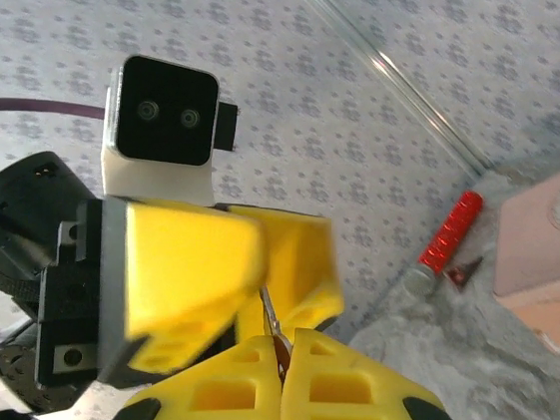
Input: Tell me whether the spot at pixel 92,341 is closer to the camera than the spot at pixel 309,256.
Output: No.
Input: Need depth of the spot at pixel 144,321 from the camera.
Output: Around 3.4 inches.
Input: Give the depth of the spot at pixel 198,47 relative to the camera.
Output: Around 29.7 inches.
